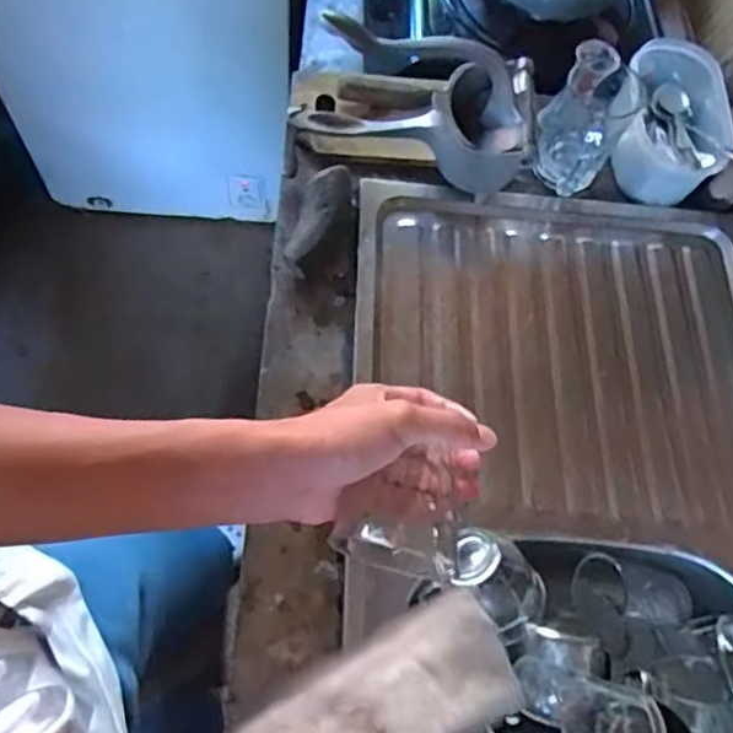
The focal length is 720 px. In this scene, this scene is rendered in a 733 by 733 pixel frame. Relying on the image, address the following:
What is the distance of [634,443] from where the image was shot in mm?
678

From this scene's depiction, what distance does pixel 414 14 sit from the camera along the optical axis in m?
0.90

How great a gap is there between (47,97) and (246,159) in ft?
1.38

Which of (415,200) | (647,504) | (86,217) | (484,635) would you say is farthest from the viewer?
(86,217)

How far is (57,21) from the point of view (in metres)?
1.15

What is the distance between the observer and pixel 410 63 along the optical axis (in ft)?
2.68

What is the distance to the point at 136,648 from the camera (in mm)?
634

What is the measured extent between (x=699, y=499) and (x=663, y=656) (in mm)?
132

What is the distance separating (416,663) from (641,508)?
340mm

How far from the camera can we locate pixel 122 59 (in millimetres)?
1238

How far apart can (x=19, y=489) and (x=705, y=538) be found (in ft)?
1.78

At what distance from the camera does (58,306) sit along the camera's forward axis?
67.11 inches

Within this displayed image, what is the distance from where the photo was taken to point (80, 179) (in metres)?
1.57

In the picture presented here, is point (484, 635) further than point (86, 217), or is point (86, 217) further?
point (86, 217)

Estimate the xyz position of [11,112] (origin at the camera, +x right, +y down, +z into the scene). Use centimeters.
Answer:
(-74.7, -53.4, 139.2)

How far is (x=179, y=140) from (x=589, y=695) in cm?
126.9

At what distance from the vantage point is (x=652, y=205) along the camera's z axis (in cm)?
76.6

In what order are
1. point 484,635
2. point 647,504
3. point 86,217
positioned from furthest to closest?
point 86,217 > point 647,504 > point 484,635

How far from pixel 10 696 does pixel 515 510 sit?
1.325 feet

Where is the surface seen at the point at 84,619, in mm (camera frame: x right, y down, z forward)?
(-212, 184, 551)

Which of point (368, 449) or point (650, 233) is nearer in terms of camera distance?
point (368, 449)

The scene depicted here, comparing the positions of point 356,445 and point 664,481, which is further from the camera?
point 664,481

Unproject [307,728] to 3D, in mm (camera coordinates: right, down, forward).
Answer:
(-32, 177, 389)
